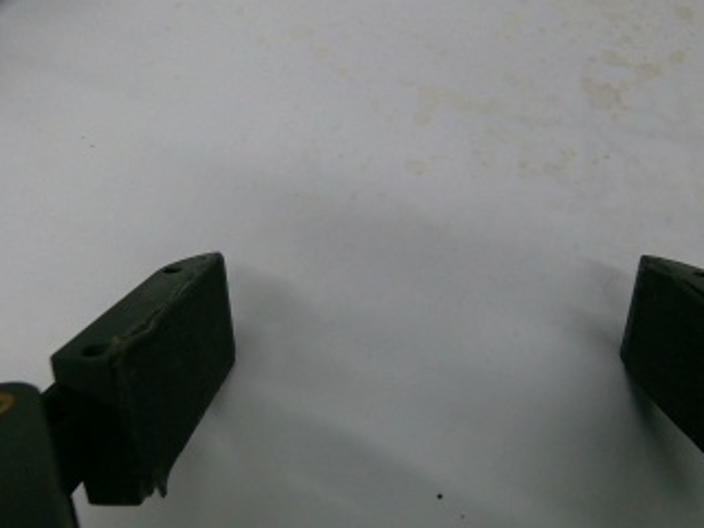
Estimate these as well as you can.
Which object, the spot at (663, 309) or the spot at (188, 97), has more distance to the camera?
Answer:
the spot at (188, 97)
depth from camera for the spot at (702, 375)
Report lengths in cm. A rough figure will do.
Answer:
7 centimetres
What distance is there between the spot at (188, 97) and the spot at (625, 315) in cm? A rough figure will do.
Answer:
13 centimetres
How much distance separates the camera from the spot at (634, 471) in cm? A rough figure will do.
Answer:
9 centimetres
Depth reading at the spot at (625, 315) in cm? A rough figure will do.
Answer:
10 centimetres
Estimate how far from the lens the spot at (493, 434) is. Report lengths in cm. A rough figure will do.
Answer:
9 centimetres
